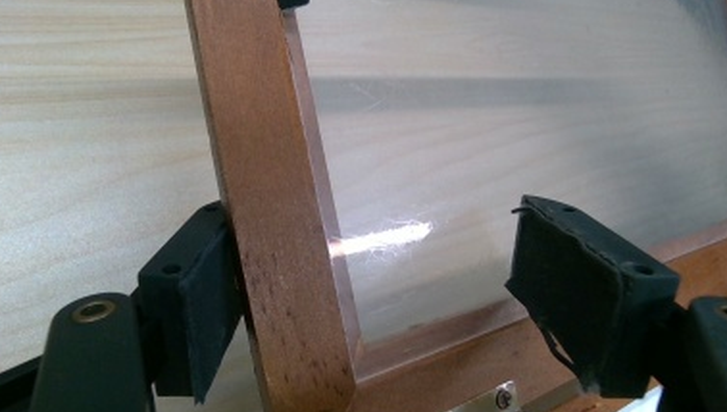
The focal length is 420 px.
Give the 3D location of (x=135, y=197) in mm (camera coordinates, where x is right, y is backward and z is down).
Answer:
(-75, -134, -3)

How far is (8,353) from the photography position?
10.3 cm

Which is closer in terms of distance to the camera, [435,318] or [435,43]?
[435,318]

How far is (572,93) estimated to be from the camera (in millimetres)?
277

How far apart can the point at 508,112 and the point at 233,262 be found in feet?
0.663

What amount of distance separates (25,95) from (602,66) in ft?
1.140

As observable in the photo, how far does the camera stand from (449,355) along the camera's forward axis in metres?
0.082

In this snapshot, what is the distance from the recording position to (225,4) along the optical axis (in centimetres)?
8.4

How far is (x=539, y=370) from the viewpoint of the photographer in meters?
0.089

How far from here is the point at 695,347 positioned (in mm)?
58

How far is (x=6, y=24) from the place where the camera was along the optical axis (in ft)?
0.476

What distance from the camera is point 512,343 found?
8.9 cm

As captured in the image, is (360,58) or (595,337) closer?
(595,337)

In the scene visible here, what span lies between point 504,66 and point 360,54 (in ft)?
0.333

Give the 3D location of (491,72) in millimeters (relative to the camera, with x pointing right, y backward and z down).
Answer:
(76, -251, -80)

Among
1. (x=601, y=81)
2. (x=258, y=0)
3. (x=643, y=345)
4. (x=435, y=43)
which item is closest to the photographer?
(x=643, y=345)

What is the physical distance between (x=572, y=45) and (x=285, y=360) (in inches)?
12.79
